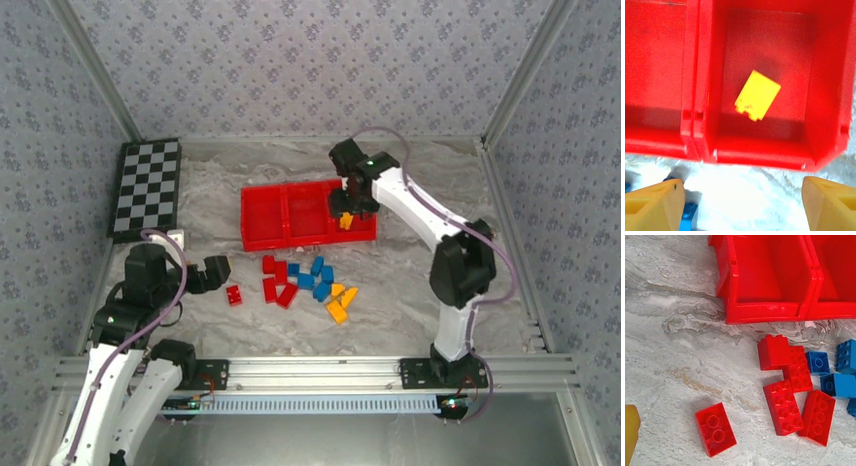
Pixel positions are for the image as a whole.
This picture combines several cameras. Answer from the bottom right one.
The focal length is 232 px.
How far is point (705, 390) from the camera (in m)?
0.281
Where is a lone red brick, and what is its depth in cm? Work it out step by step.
Pixel: (715, 429)
Opposite edges: (706, 408), (723, 451)
Span in pixels = sqrt((723 - 706)^2 + (451 - 408)^2) = 46 px
Actual span ≈ 4.8 cm
Distance = focal length * actual span / span in pixels = 232 * 4.8 / 46 = 24.2 cm
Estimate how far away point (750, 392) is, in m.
0.301
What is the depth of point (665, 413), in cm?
25.6
